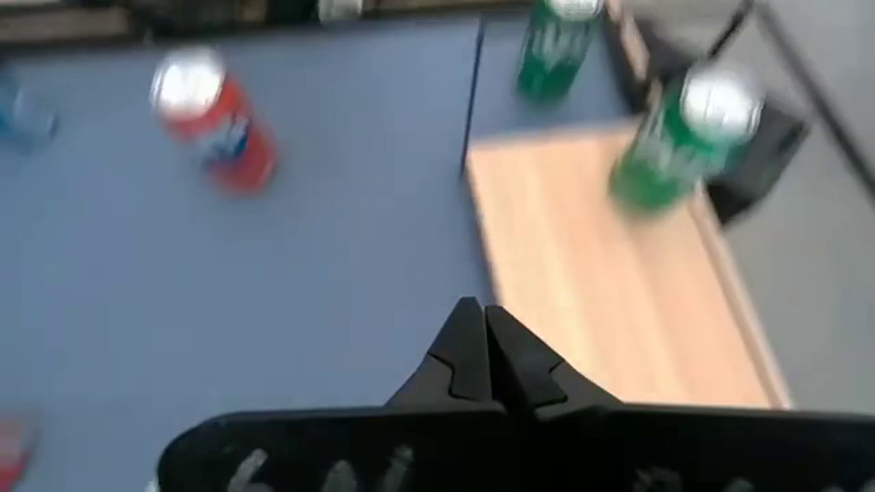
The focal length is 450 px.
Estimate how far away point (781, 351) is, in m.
1.195
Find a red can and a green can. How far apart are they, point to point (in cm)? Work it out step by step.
Red can: at (201, 104), depth: about 33.2 cm
Green can: at (563, 22), depth: about 39.2 cm
Offset in the image plane: about 30.3 cm
Depth offset = 39.2 - 33.2 = 6.0 cm
Distance = sqrt(offset in the image plane^2 + depth offset^2) = sqrt(30.3^2 + 6.0^2) = 30.9 cm
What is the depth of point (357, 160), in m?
0.461
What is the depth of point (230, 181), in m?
0.413
